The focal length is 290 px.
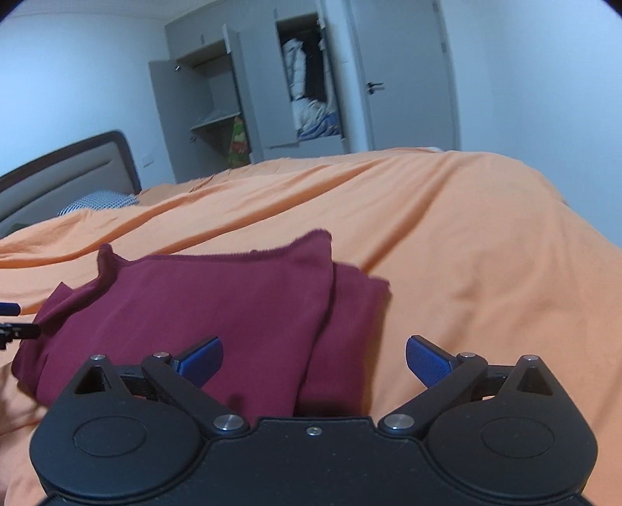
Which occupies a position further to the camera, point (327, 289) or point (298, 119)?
point (298, 119)

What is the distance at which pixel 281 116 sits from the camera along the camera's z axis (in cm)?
250.9

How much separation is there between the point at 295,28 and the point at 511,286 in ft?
10.154

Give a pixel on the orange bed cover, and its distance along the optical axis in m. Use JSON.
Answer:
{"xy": [446, 241], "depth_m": 0.321}

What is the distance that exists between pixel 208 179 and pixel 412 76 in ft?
6.561

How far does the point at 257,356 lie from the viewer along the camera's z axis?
203 millimetres

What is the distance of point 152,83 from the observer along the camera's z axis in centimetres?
211.3

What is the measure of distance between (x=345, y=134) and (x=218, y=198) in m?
2.173

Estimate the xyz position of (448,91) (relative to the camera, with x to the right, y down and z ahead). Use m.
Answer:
(1.219, -1.625, 2.099)

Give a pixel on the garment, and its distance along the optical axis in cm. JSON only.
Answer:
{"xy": [218, 304], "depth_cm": 26.7}

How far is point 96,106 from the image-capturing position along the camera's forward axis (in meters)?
1.576

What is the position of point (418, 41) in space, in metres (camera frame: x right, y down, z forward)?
(0.925, -2.037, 1.890)

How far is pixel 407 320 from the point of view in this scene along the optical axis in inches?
9.49

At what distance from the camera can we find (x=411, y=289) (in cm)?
27.3

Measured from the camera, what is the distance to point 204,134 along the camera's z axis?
296.4cm

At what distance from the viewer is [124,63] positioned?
5.646ft

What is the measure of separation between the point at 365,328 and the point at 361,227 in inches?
8.22

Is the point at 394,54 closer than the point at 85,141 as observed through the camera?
No

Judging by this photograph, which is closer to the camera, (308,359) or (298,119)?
(308,359)
